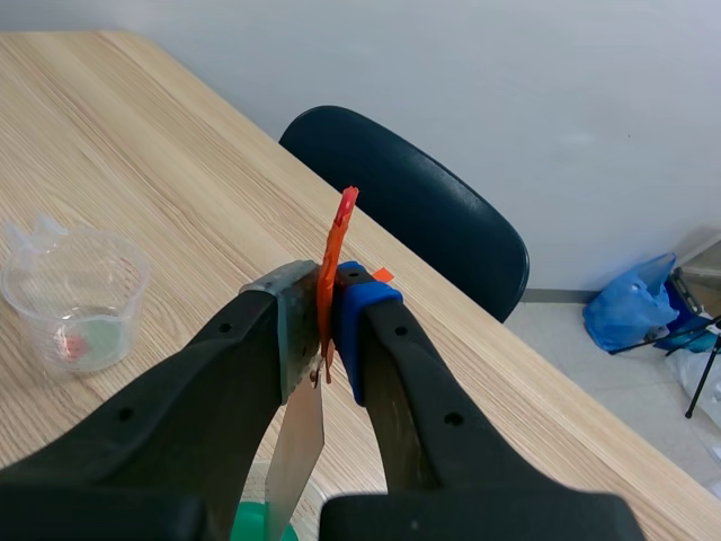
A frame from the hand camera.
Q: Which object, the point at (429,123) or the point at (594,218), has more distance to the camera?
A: the point at (594,218)
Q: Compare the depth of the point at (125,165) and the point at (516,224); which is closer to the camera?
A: the point at (125,165)
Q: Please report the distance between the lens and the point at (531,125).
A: 111.3cm
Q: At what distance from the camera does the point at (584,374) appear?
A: 164.3cm
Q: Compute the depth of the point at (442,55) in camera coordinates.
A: 92.3cm
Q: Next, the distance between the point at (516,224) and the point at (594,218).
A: 28.3cm
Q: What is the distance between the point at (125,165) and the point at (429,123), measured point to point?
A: 71.3cm
